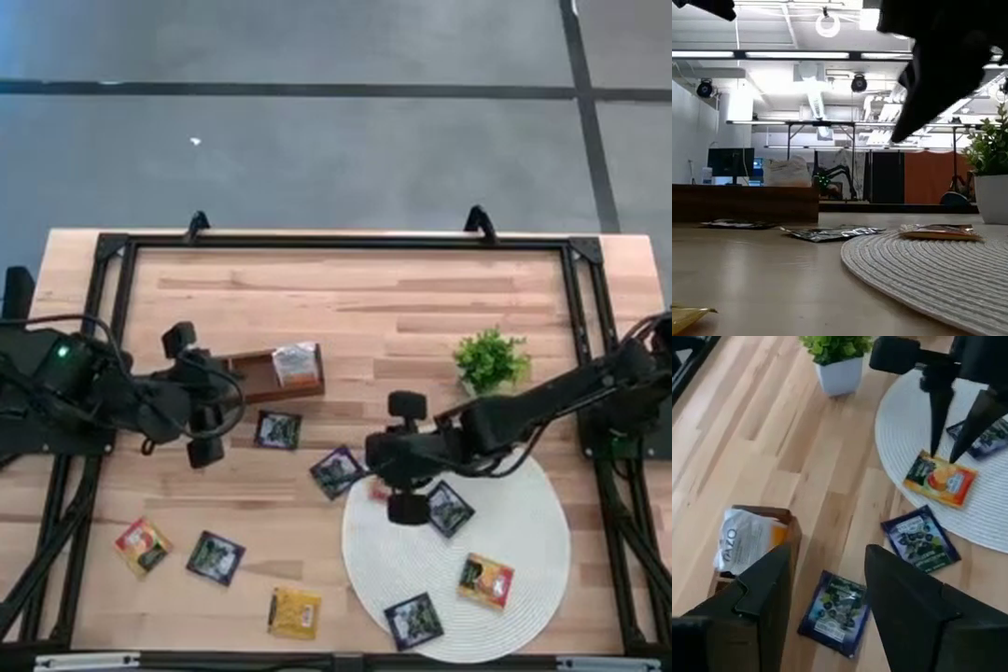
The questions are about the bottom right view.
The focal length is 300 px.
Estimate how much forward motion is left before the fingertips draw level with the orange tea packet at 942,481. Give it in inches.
Estimated 11.3 inches.

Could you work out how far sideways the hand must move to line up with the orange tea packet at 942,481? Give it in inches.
Best guess: 6.5 inches right.

